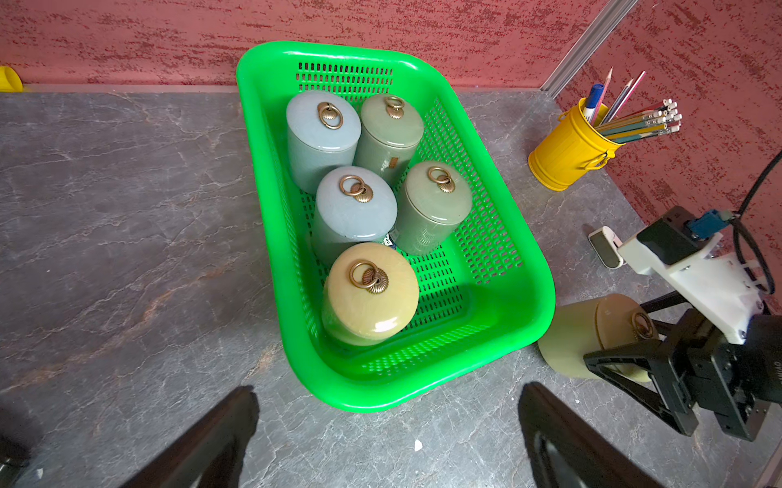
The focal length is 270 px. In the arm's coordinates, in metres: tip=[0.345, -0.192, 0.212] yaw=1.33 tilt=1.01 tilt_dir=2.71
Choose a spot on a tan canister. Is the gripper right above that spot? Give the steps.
Tan canister: at (370, 295)
Spot straight below the gripper: (341, 402)
Offset right in the image ≈ 0.017 m
Offset up in the image ≈ 0.070 m
Image right, in the arm's axes = (cos(yaw), sin(yaw)) = (cos(1.33), sin(1.33)) = (0.238, 0.971)
Image up, in the arm's axes = (-sin(yaw), cos(yaw)) = (-0.971, 0.238)
Move = offset right × image right + offset up × image up = 0.017 × (0.238, 0.971) + 0.070 × (-0.971, 0.238) = (-0.064, 0.033) m
Goal = tip + move = (0.345, -0.192) + (-0.064, 0.033) = (0.281, -0.159) m
Length of the move = √((-0.064)² + 0.033²) = 0.072 m
Lined up (within 0.02 m)? 0.072 ≥ 0.02, so no
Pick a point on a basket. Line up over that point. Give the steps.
Basket: at (373, 399)
Spot straight below the gripper: (341, 402)
Offset right in the image ≈ 0.022 m
Offset up in the image ≈ 0.002 m
Image right, in the arm's axes = (cos(yaw), sin(yaw)) = (cos(1.33), sin(1.33)) = (0.238, 0.971)
Image up, in the arm's axes = (-sin(yaw), cos(yaw)) = (-0.971, 0.238)
Move = offset right × image right + offset up × image up = 0.022 × (0.238, 0.971) + 0.002 × (-0.971, 0.238) = (0.003, 0.022) m
Goal = tip + move = (0.345, -0.192) + (0.003, 0.022) = (0.348, -0.170) m
Length of the move = √(0.003² + 0.022²) = 0.022 m
Lined up before the move (within 0.02 m)? 0.022 ≥ 0.02, so no
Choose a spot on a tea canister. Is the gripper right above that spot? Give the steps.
Tea canister: at (592, 334)
Spot straight below the gripper: (341, 402)
Offset right in the image ≈ 0.250 m
Offset up in the image ≈ 0.057 m
Image right, in the arm's axes = (cos(yaw), sin(yaw)) = (cos(1.33), sin(1.33)) = (0.238, 0.971)
Image up, in the arm's axes = (-sin(yaw), cos(yaw)) = (-0.971, 0.238)
Move = offset right × image right + offset up × image up = 0.250 × (0.238, 0.971) + 0.057 × (-0.971, 0.238) = (0.004, 0.256) m
Goal = tip + move = (0.345, -0.192) + (0.004, 0.256) = (0.349, 0.064) m
Length of the move = √(0.004² + 0.256²) = 0.256 m
Lined up (within 0.02 m)? 0.256 ≥ 0.02, so no
